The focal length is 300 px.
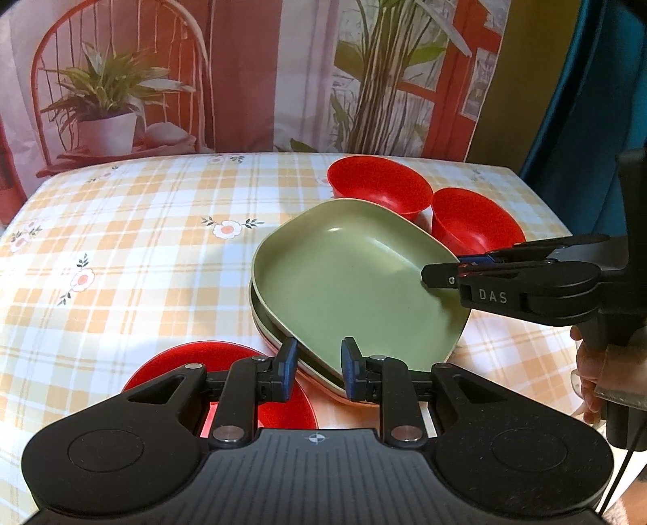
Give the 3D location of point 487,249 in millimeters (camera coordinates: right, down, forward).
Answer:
(196, -23, 303)

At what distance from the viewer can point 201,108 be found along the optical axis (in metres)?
0.425

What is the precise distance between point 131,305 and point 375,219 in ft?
0.706

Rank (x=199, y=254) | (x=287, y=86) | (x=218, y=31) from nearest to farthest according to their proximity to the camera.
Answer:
(x=199, y=254) < (x=218, y=31) < (x=287, y=86)

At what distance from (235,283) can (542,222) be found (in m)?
0.471

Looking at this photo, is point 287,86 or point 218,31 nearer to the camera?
point 218,31

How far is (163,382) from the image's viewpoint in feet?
0.256

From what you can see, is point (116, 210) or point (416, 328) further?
point (116, 210)

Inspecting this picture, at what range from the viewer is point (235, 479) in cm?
4.5

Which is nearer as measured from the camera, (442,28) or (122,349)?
(122,349)

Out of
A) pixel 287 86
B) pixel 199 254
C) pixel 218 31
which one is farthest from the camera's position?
pixel 287 86

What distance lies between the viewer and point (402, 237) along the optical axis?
233 millimetres

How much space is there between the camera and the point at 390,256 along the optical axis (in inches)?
9.24

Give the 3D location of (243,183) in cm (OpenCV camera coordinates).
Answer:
(-8.6, -10.4, 35.0)

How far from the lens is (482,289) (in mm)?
153

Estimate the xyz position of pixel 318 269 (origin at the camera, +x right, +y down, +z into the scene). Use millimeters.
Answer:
(3, 0, 217)

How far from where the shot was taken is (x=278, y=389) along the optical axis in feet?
0.301

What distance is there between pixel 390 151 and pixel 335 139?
0.104 metres

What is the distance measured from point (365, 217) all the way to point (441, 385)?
0.581ft

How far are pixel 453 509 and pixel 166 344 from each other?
21.6 cm

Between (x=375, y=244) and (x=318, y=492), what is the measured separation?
21.0 centimetres

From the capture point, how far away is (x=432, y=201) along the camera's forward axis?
0.929 feet

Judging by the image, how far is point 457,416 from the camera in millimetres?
62
